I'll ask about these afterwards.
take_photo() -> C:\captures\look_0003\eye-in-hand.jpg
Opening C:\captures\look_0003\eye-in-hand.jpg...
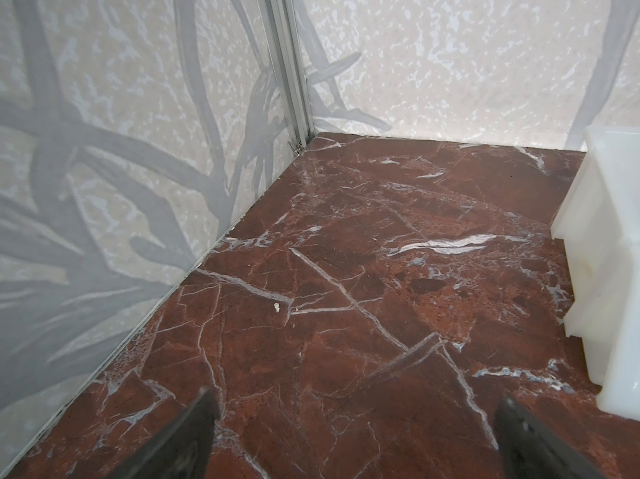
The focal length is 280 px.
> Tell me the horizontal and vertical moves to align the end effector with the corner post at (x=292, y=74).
8.3 cm to the left, 11.9 cm up
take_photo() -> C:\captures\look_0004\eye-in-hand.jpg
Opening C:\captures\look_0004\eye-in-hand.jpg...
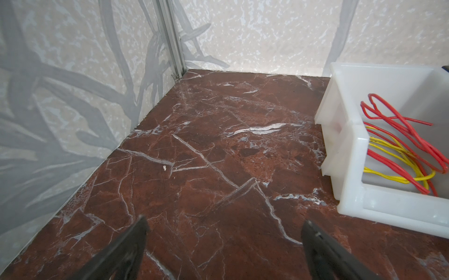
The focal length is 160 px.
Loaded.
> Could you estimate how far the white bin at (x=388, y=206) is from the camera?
13.1 cm
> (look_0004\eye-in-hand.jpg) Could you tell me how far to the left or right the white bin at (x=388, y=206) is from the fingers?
13.9 cm to the right
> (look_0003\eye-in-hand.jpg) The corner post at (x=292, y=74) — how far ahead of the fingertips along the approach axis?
41.8 cm
